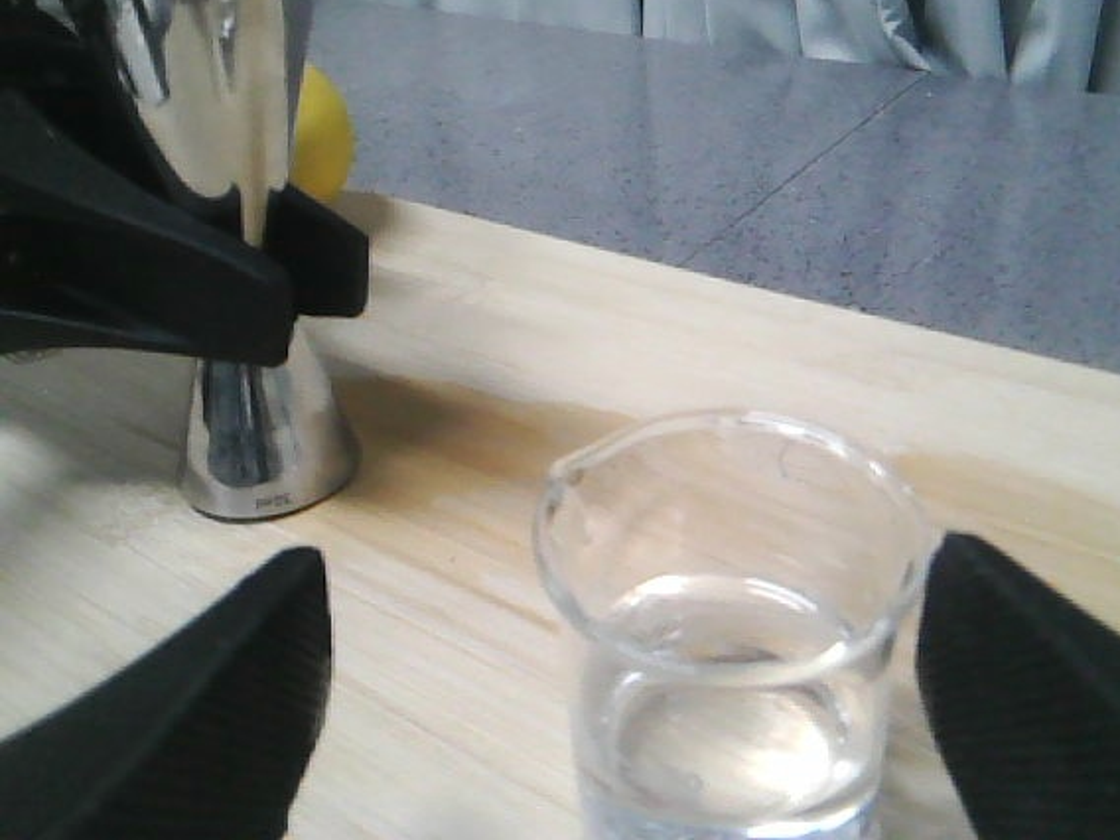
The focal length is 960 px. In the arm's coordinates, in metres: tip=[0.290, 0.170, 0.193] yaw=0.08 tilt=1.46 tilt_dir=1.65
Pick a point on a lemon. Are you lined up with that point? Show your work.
Lemon: at (322, 125)
Spot straight below the gripper: (652, 708)
Error right in the picture ≈ -0.102 m
Error up in the picture ≈ 0.235 m
Picture right, in the arm's axes = (cos(yaw), sin(yaw)) = (cos(0.08), sin(0.08)) = (0.997, 0.080)
Picture up, in the arm's axes = (-sin(yaw), cos(yaw)) = (-0.080, 0.997)
Move = error right * picture right + error up * picture up = -0.102 * (0.997, 0.080) + 0.235 * (-0.080, 0.997) = (-0.120, 0.226) m
New position = tip + move = (0.290, 0.170) + (-0.120, 0.226) = (0.170, 0.396) m
Distance to move = sqrt((-0.120)^2 + 0.226^2) = 0.256 m
Lined up (within 0.02 m)? 0.256 >= 0.02, so no
